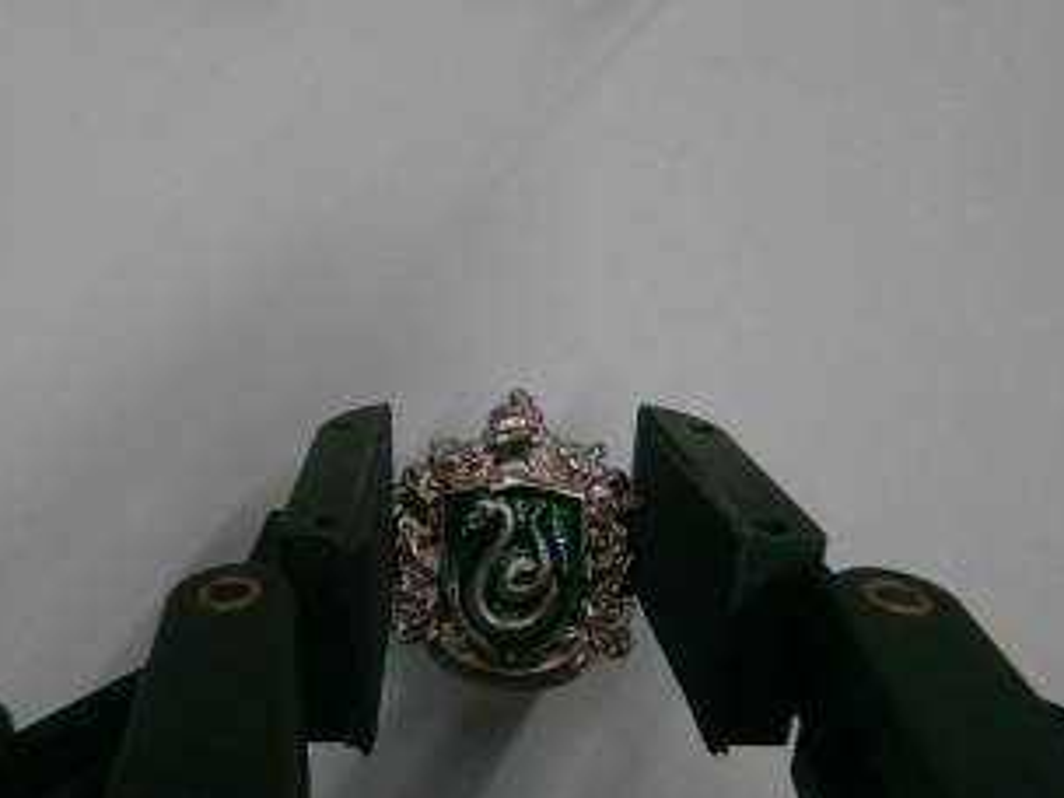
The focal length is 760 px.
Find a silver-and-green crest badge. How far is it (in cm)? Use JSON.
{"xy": [516, 502], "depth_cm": 8.8}
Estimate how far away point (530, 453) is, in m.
0.090
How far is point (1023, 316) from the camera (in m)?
0.151
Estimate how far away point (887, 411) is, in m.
0.142
